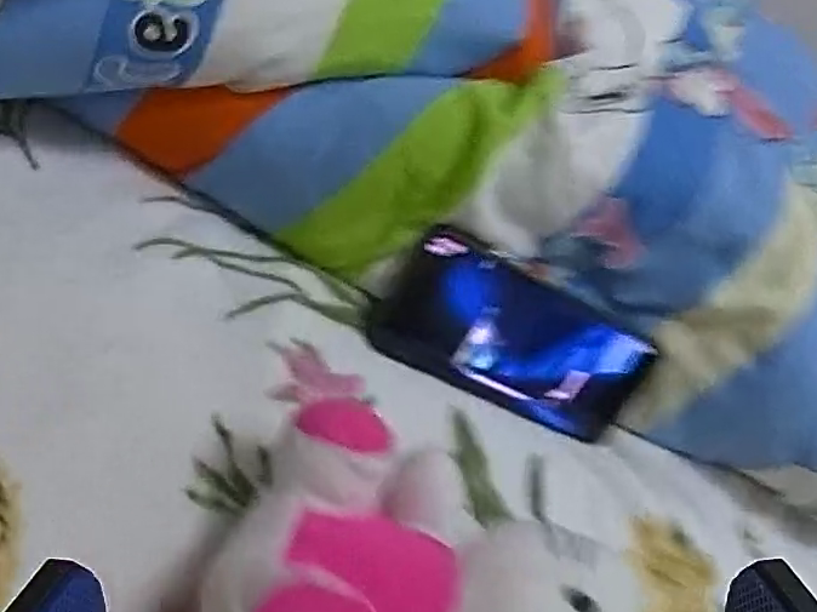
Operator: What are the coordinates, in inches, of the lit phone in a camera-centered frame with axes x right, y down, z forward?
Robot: (1.9, -0.2, 15.5)
